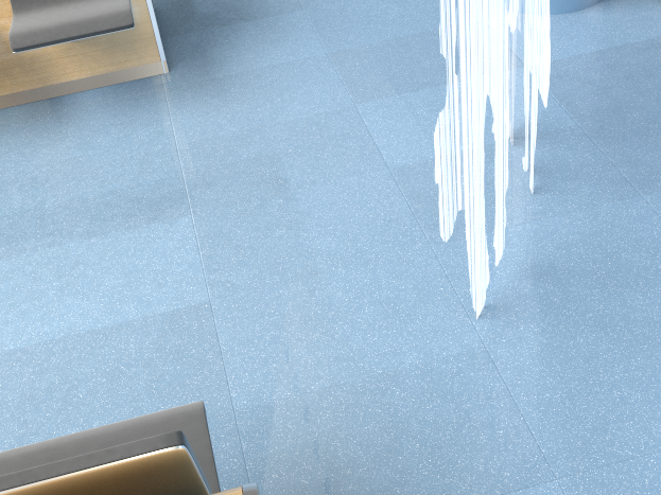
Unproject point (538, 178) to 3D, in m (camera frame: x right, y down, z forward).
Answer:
(0.73, -0.24, 3.30)

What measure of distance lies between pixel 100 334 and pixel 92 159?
1051 mm

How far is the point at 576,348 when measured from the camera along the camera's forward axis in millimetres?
2648

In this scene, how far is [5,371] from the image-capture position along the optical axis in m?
2.84

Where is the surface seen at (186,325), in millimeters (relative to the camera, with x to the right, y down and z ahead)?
(-447, 243, 2909)

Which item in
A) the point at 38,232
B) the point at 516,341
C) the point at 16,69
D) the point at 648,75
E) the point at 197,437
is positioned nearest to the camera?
the point at 197,437

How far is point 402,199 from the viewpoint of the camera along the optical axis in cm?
329

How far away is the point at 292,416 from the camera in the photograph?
257 centimetres

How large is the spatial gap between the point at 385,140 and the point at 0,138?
1634 mm

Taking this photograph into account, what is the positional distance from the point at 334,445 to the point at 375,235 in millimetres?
892

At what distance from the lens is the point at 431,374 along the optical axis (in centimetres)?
263

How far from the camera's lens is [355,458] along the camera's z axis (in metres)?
2.43

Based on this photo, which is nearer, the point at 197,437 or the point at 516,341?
the point at 197,437

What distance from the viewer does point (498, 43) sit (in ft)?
7.93

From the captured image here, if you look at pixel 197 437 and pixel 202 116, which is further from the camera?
pixel 202 116

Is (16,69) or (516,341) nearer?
(516,341)

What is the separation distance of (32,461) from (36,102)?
2.52 meters

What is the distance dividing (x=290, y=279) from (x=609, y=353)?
101 centimetres

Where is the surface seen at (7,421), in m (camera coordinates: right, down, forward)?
(-0.92, 0.50, 2.68)

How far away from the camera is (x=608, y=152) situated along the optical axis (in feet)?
11.1

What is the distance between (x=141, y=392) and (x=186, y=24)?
2443mm

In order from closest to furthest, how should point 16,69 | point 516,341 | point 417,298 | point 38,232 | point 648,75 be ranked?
point 516,341, point 417,298, point 38,232, point 648,75, point 16,69

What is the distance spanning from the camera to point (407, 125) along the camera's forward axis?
3668 millimetres
